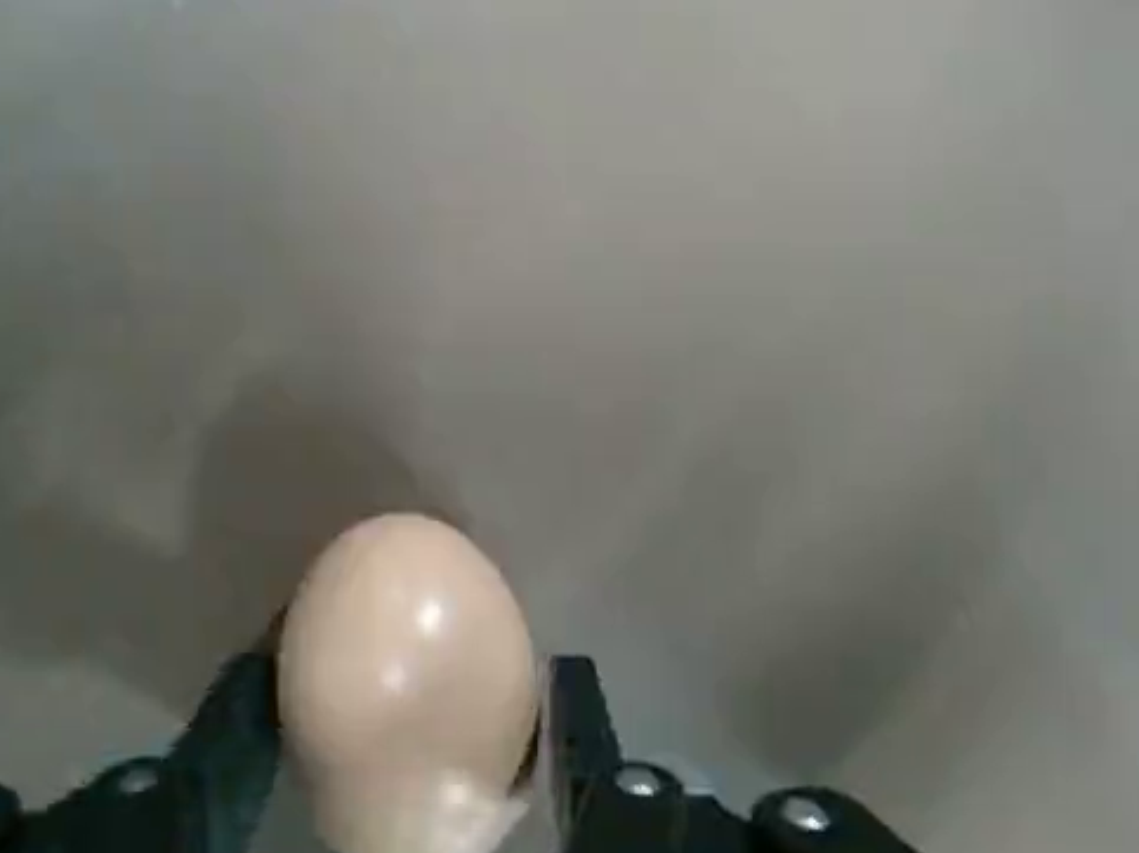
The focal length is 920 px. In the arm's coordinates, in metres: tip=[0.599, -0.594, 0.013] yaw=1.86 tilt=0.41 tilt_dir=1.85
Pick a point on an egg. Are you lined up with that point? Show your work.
Egg: at (406, 658)
Going straight down, the gripper lands at: (417, 698)
Offset right in the image: about -0.008 m
Offset up in the image: about 0.016 m
Image right, in the arm's axes = (cos(yaw), sin(yaw)) = (cos(1.86), sin(1.86)) = (-0.285, 0.958)
Image up, in the arm's axes = (-sin(yaw), cos(yaw)) = (-0.958, -0.285)
Move = offset right * image right + offset up * image up = -0.008 * (-0.285, 0.958) + 0.016 * (-0.958, -0.285) = (-0.013, -0.012) m
Goal = tip + move = (0.599, -0.594) + (-0.013, -0.012) = (0.586, -0.606) m
Distance to move = sqrt((-0.013)^2 + (-0.012)^2) = 0.018 m
Lined up (within 0.02 m)? 0.018 < 0.02, so yes
